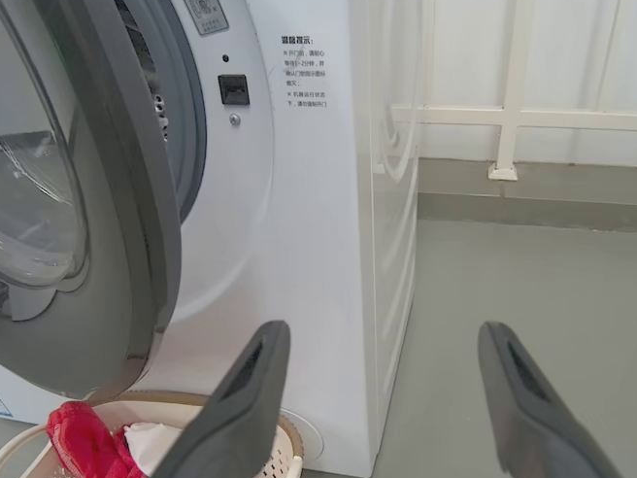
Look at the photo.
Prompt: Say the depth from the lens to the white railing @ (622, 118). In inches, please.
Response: 45.2 inches

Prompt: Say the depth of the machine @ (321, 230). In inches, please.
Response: 16.3 inches

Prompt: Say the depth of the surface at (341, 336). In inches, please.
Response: 18.2 inches

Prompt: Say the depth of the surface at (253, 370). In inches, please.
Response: 3.7 inches

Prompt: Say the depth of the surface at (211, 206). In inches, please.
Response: 18.0 inches

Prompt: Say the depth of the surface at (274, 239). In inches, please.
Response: 16.9 inches

